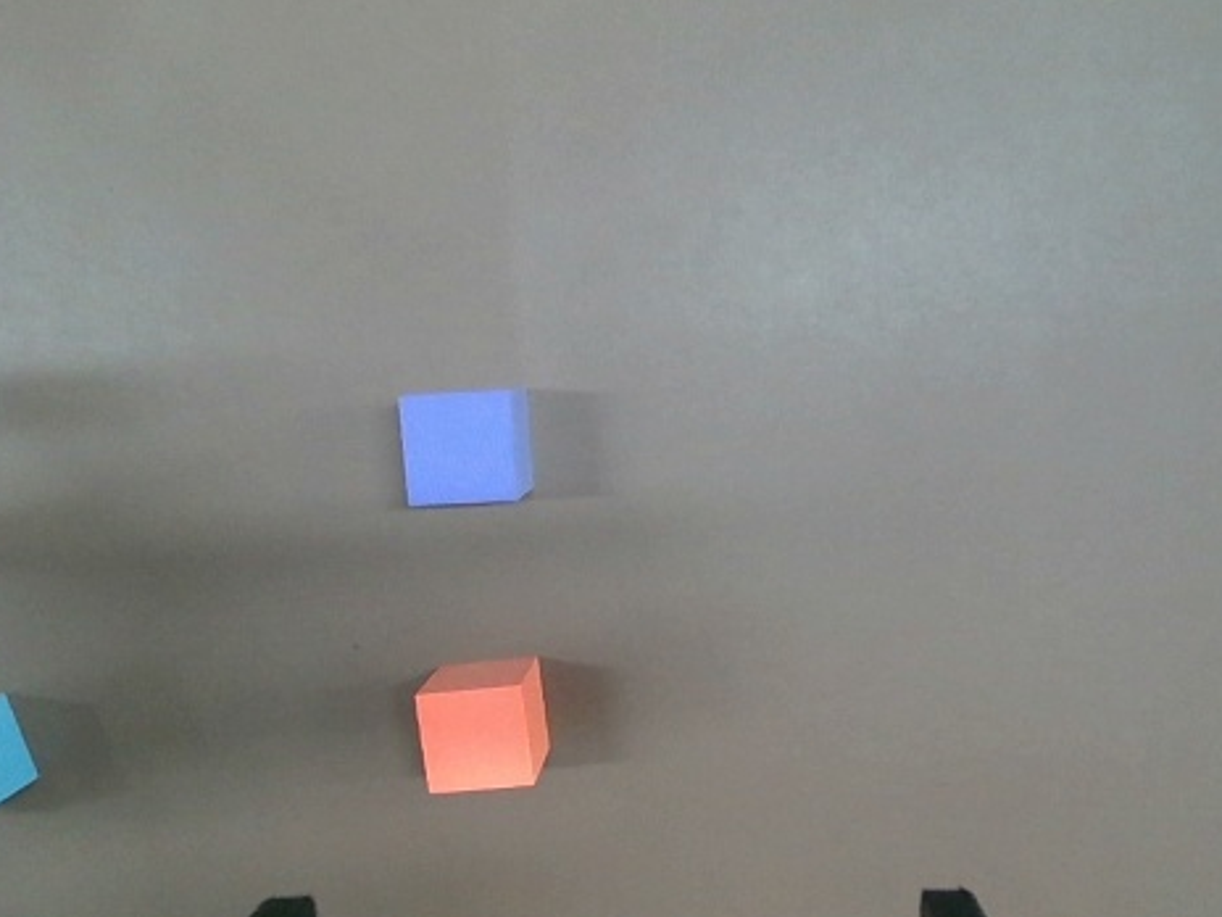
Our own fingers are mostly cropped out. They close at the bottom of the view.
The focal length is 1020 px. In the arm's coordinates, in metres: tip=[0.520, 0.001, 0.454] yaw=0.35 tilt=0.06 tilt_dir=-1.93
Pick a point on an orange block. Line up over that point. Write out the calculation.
Orange block: at (480, 707)
Going straight down, the gripper lands at: (691, 517)
Gap right in the image ≈ -0.120 m
Gap up in the image ≈ -0.101 m
Image right, in the arm's axes = (cos(yaw), sin(yaw)) = (cos(0.35), sin(0.35)) = (0.939, 0.343)
Image up, in the arm's axes = (-sin(yaw), cos(yaw)) = (-0.343, 0.939)
Move = gap right · image right + gap up · image up = -0.120 · (0.939, 0.343) + (-0.101) · (-0.343, 0.939) = (-0.078, -0.136) m
New position = tip + move = (0.520, 0.001) + (-0.078, -0.136) = (0.442, -0.135) m
Length of the move = √((-0.078)² + (-0.136)²) = 0.157 m
Lined up before the move (within 0.02 m)? 0.157 ≥ 0.02, so no
